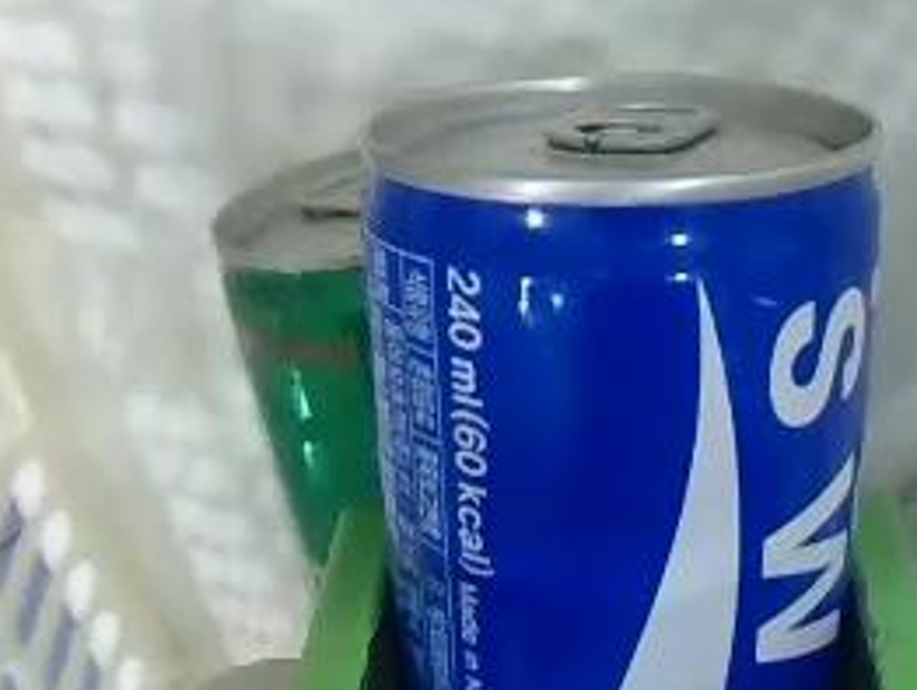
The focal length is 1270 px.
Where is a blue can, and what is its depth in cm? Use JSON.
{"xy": [617, 267], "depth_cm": 10.3}
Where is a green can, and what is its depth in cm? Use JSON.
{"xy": [285, 236], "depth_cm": 16.2}
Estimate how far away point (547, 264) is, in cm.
10.3
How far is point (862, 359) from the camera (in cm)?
11.6
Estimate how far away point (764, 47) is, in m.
0.186
